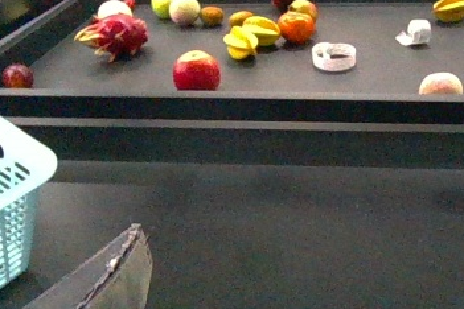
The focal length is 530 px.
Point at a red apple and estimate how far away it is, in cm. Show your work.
Position in the image: (197, 68)
Edge pixels: (173, 70), (220, 70)
Size in the image = 220 - 173 = 47 px
Actual size ≈ 9.1 cm
Depth = focal length * actual size / size in the image = 530 * 9.1 / 47 = 102.6 cm
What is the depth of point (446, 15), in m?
1.37
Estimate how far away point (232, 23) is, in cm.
134.8
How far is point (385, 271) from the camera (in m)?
0.66
